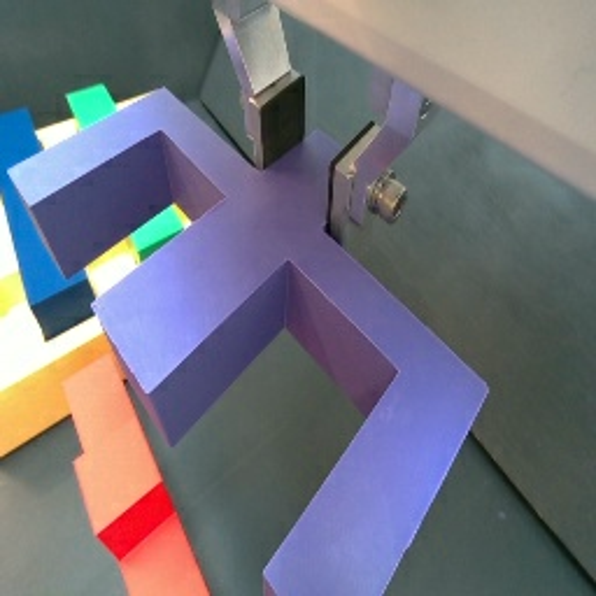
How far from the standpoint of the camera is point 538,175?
0.903ft

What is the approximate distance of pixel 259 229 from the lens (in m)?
0.12

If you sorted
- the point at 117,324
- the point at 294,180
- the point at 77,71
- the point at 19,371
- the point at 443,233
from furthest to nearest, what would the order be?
the point at 77,71 → the point at 443,233 → the point at 19,371 → the point at 294,180 → the point at 117,324

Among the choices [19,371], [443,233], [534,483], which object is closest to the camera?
[19,371]

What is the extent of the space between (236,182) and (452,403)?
92 millimetres

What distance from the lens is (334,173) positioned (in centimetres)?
12.0

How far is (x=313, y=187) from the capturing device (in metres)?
0.14

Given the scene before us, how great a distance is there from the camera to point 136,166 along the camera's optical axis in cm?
14.9

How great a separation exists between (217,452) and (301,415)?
0.226 ft

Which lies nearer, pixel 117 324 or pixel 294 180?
pixel 117 324

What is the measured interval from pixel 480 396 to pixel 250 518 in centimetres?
19.7

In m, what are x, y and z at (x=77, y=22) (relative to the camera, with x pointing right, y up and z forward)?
(-0.248, 0.240, 0.418)

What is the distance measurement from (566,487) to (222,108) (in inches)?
18.63

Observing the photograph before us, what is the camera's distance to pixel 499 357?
0.28m

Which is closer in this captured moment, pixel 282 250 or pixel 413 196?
pixel 282 250

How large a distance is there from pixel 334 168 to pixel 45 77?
45.5 centimetres

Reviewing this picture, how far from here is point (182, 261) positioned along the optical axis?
11.6cm

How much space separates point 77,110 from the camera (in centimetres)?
34.8

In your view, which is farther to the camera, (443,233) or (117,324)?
(443,233)

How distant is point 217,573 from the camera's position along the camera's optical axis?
0.23 meters

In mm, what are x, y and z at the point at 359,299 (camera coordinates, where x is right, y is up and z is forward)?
(21, 0, 113)

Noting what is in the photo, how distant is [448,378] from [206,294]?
73 mm

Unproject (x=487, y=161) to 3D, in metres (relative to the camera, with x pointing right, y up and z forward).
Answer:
(0.162, 0.084, 0.297)
